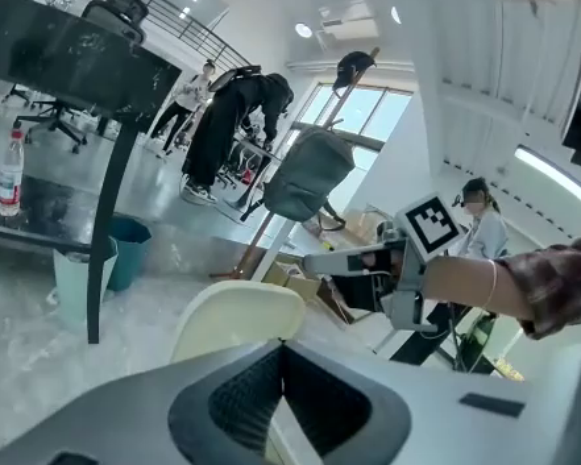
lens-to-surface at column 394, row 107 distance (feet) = 14.2
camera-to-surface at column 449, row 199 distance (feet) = 10.1
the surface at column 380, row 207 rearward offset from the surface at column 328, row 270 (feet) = 12.0
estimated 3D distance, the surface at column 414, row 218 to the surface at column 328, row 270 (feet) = 0.4
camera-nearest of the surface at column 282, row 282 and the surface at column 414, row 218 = surface at column 414, row 218
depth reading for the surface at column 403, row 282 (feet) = 0.7
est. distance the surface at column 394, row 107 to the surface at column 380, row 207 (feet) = 9.4
